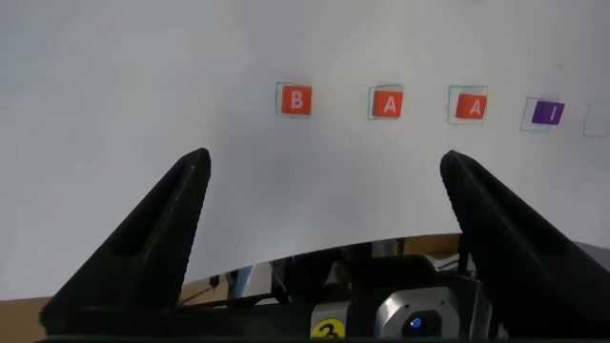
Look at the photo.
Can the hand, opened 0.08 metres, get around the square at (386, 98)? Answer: yes
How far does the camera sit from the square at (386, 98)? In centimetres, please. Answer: Looks like 35.2 centimetres.
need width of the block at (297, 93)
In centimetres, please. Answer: 3.1 centimetres
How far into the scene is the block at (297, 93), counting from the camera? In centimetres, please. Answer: Maybe 32.8 centimetres.
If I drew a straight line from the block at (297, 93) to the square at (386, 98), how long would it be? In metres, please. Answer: My estimate is 0.104 metres.
